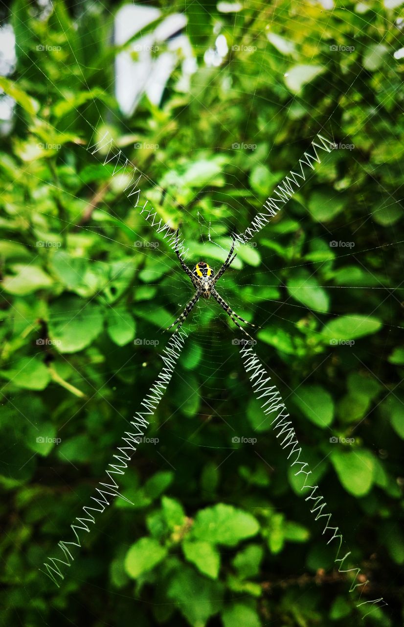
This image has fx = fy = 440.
the green leaf at (x=224, y=525) size along longest axis ... 38 mm.
gripper opening for the green leaf at (x=224, y=525) ... 23 mm.
